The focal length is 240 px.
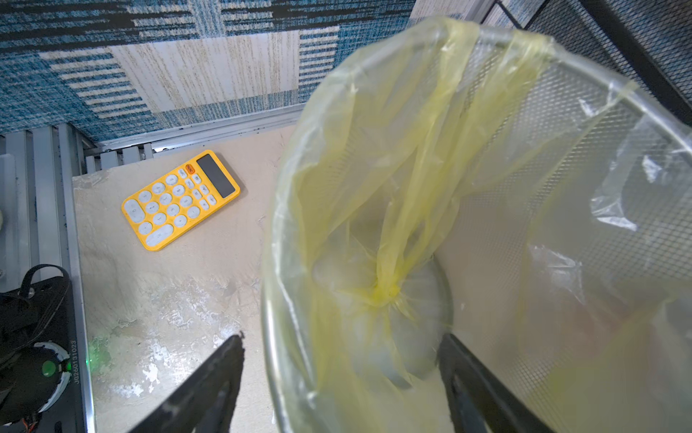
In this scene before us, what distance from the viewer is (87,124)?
38.0cm

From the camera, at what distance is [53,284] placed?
29.0cm

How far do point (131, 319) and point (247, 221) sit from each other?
17.5cm

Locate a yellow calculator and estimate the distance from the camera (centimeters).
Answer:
(180,198), 34.6 centimeters

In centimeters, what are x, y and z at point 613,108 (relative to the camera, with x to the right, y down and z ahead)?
(16.7, -6.0, 14.9)

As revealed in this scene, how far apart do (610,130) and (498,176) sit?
7.2 centimetres

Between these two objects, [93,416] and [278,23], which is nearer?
[93,416]

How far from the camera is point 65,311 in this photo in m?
0.286

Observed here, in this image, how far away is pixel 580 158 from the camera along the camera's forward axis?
0.558 feet

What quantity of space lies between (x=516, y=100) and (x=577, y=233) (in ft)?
0.363

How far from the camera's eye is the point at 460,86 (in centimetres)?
15.7

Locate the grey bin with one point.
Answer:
(269, 300)

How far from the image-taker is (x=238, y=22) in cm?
33.9

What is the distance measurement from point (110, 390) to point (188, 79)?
0.398 m

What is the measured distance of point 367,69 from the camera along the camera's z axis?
0.119m

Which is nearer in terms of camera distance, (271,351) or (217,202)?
(271,351)

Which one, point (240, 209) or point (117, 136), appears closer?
point (240, 209)

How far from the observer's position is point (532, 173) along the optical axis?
196mm

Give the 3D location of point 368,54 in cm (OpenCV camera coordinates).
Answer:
(1.3, -7.3, 11.9)
